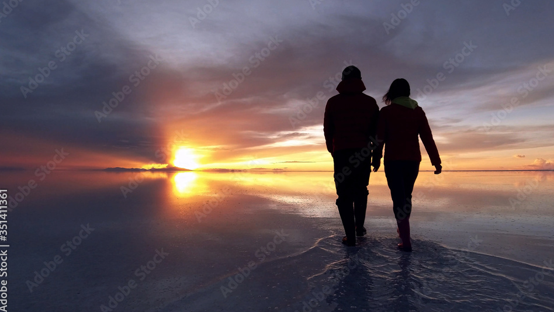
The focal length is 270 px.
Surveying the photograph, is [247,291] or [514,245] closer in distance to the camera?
[247,291]

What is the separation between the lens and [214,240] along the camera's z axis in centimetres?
409

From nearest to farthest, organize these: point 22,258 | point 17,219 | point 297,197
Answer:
point 22,258, point 17,219, point 297,197

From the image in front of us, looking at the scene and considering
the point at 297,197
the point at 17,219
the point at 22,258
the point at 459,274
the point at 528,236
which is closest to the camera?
the point at 459,274

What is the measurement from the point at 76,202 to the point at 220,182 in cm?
1072

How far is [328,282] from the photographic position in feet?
8.37

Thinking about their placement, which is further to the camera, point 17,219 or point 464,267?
point 17,219

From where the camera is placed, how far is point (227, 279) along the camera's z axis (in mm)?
2694

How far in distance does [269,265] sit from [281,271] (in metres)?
0.22

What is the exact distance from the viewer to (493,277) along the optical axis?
2.58 meters

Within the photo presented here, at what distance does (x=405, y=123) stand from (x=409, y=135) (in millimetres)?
192

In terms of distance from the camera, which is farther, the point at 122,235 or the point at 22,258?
the point at 122,235

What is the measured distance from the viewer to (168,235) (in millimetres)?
4398

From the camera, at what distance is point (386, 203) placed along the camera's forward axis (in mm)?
7811

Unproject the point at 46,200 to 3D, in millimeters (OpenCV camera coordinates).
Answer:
(-7811, 1506, 9189)

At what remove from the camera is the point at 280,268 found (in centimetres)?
292

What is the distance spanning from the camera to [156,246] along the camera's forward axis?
381 centimetres

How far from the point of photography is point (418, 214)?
19.6 feet

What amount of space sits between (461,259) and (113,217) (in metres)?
6.60

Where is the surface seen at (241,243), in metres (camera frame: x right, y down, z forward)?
(-0.52, 1.29, 3.91)

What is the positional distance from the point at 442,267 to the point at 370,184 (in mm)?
12226

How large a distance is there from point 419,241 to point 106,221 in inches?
238

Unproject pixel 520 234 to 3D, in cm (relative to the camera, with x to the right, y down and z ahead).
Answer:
(396, 127, 425)
